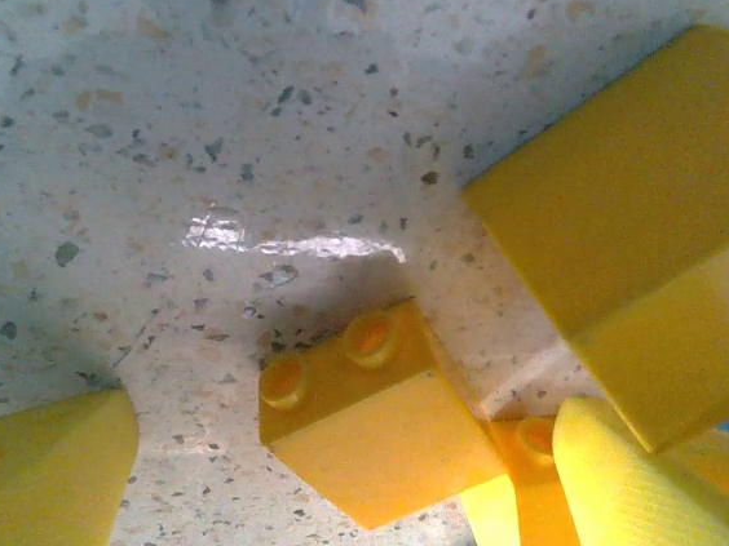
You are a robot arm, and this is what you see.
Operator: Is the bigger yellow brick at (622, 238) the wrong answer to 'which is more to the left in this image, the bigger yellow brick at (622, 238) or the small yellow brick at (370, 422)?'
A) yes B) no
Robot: A)
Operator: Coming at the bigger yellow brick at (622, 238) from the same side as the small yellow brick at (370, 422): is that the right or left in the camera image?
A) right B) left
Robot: B)
